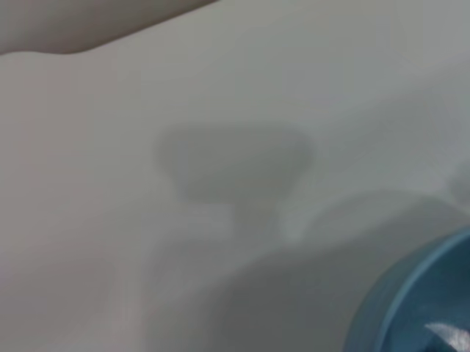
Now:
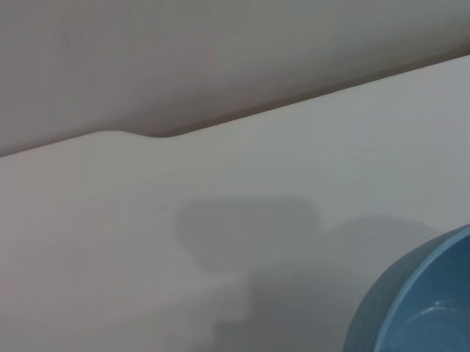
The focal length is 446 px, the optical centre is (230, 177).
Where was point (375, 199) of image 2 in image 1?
[304, 98]
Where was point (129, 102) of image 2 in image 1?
[30, 18]
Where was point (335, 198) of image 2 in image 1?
[263, 101]
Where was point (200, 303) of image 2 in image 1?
[130, 223]
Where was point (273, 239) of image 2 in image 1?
[201, 151]
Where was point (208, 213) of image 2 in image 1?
[131, 132]
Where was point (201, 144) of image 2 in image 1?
[117, 58]
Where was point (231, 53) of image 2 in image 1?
out of view
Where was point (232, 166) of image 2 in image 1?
[153, 79]
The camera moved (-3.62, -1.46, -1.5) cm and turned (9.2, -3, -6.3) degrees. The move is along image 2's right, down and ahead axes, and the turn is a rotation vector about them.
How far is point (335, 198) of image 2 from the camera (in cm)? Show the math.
Match in image 1: (263, 101)
Lens distortion: small
Without the rotation = (263, 101) rotated by (-9.2, 3, 6.3) degrees = (290, 178)
Parallax in x = 290 - 335 = -45 px
Pixels from centre = 290 - 230 = 60 px
Depth = (focal length * move right - pixels from centre * move ahead) / parallax = (446 * (-3.62) - 60 * (-1.5)) / (-45) = (-1614.52 - (-90)) / (-45) = -1524.52 / (-45) = 33.9 cm
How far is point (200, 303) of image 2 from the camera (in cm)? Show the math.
Match in image 1: (130, 223)
Lens distortion: small
Without the rotation = (130, 223) rotated by (-9.2, 3, 6.3) degrees = (143, 286)
Parallax in x = 143 - 200 = -57 px
Pixels from centre = 143 - 230 = -87 px
Depth = (focal length * move right - pixels from centre * move ahead) / parallax = (446 * (-3.62) - (-87) * (-1.5)) / (-57) = (-1614.52 - 130.5) / (-57) = -1745.02 / (-57) = 30.6 cm
